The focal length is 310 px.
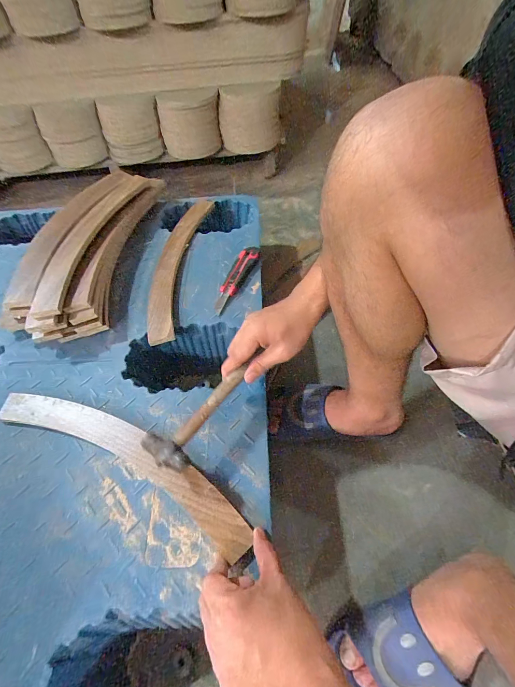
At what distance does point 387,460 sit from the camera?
1.846 ft

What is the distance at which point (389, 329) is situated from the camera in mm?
316

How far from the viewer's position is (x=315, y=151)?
1.120m

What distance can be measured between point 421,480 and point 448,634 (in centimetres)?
20.9

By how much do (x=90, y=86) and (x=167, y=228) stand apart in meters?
0.547

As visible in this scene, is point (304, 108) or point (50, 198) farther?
point (50, 198)

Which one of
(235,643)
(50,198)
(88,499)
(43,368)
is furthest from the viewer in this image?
(50,198)

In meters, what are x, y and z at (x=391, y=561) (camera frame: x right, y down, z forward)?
(0.209, 0.339, 0.477)

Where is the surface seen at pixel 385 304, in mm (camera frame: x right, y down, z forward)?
(122, -37, 293)

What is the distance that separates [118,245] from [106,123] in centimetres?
49.4

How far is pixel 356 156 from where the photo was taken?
0.220 meters

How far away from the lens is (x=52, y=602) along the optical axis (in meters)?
0.368

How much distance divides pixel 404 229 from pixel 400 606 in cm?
48.5

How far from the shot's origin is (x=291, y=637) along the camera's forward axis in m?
0.268

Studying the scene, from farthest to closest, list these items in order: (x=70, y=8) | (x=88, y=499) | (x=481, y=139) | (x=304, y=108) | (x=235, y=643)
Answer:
(x=304, y=108) > (x=70, y=8) > (x=88, y=499) > (x=235, y=643) > (x=481, y=139)

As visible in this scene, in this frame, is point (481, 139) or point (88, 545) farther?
point (88, 545)

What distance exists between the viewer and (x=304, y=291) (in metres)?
0.444

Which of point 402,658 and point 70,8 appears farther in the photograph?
point 70,8

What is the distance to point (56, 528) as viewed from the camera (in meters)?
0.410

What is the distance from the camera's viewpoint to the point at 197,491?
407mm

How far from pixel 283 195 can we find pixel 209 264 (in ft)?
1.751

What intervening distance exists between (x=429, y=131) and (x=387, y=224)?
0.059 metres

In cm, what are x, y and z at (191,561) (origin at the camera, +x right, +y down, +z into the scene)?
(-8.0, 26.7, 37.5)
